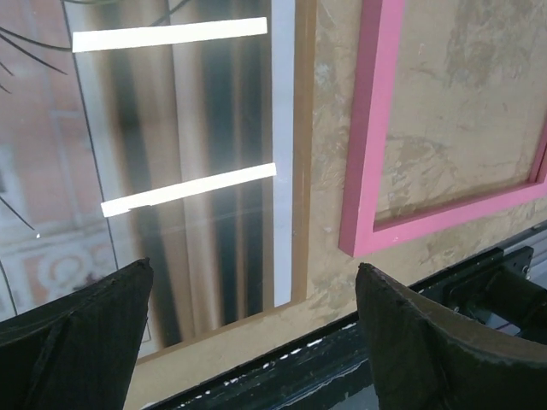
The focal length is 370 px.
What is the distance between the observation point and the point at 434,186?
376 mm

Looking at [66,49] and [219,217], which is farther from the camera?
[219,217]

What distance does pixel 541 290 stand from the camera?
45.9 cm

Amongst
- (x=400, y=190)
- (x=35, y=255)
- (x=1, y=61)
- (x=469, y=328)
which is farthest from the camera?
(x=400, y=190)

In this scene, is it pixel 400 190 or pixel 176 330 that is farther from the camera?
pixel 400 190

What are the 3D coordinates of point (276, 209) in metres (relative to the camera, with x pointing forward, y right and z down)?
(0.280, 0.002, 0.004)

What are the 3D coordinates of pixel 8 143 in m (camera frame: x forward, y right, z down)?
(0.180, -0.131, -0.030)

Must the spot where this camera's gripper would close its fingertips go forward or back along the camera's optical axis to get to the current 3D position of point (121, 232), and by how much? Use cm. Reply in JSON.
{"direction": "forward", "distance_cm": 7.6}

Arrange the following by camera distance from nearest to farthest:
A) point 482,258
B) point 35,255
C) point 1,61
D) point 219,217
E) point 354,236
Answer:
point 1,61, point 35,255, point 219,217, point 354,236, point 482,258

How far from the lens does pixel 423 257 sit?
41.1cm

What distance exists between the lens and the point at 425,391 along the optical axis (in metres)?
0.082

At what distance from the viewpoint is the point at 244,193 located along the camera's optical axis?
0.260 meters

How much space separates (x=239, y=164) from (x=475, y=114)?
0.265 m

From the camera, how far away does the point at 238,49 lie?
22.2 centimetres

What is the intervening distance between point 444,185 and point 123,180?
1.041ft

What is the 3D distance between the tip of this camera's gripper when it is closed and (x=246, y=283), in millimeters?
147

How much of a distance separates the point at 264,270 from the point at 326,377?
184 millimetres

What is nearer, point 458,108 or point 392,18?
point 392,18

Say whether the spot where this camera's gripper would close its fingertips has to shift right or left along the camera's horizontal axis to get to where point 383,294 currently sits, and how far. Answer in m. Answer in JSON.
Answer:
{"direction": "right", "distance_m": 0.041}

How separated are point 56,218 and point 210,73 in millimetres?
121

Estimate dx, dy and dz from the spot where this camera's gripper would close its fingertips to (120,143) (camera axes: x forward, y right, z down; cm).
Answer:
(5.9, -7.8, -6.1)

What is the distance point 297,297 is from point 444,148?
207 millimetres

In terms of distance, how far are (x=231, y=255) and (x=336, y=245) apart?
0.105 meters

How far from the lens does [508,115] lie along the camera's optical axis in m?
0.401

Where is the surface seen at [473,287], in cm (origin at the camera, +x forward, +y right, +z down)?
(48.5, 26.6, 11.0)

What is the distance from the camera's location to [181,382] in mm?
295

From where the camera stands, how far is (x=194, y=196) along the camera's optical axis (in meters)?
0.241
